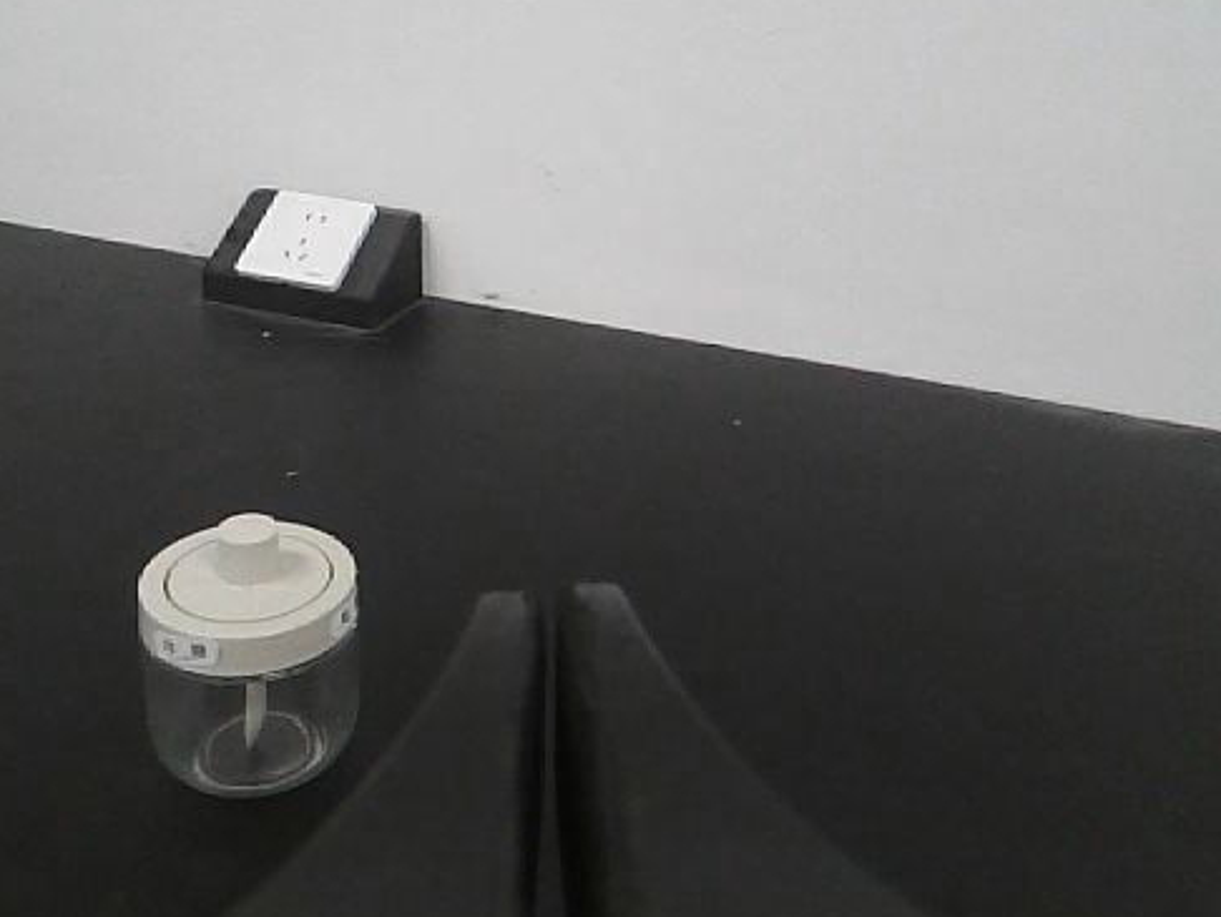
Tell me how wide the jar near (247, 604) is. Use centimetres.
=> Around 7.7 cm
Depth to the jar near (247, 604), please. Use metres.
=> Around 0.454 m
